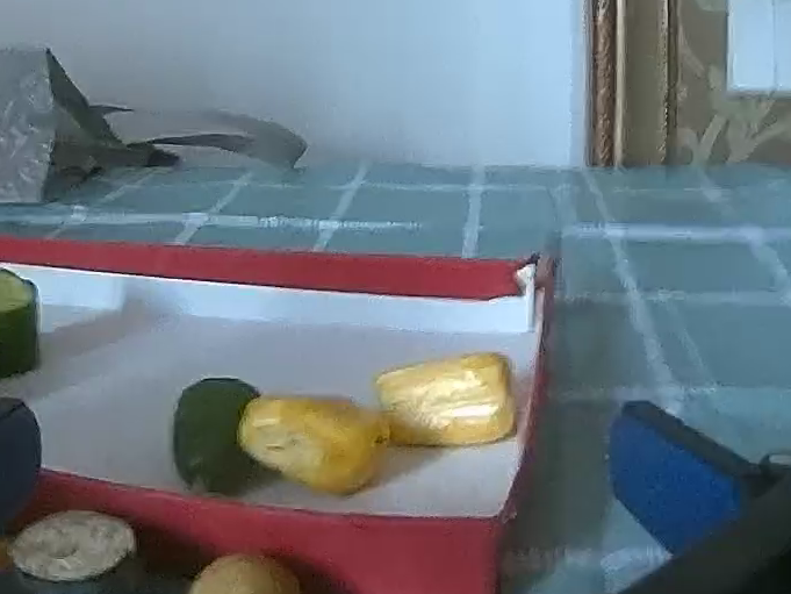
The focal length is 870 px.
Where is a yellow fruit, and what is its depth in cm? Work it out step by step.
Position in the image: (455, 400)
Opposite edges: (439, 361), (453, 445)
Apparent span = √((453 − 439)² + (445 − 361)²) = 85 px
True span ≈ 3.0 cm
Depth = focal length × true span / apparent span = 870 × 3.0 / 85 = 30.7 cm
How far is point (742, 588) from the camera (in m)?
0.064
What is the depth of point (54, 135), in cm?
62.2
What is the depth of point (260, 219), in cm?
57.6
